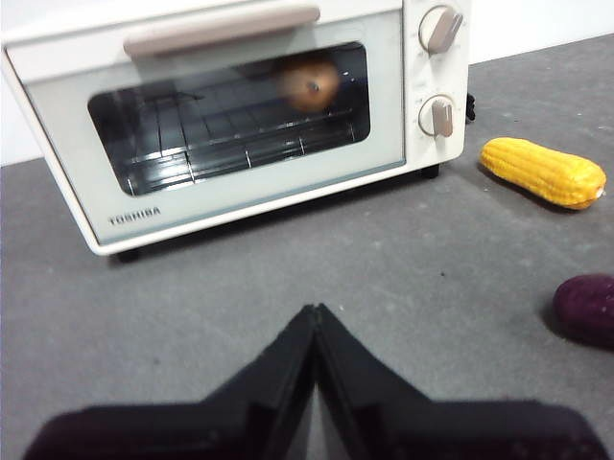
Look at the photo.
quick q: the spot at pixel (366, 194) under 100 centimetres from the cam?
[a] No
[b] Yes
b
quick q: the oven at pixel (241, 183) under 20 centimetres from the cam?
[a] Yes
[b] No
b
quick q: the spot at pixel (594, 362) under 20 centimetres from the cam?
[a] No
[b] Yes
a
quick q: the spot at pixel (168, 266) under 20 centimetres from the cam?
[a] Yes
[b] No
b
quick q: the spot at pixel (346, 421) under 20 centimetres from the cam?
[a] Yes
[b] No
a
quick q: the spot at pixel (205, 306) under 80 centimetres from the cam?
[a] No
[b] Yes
b
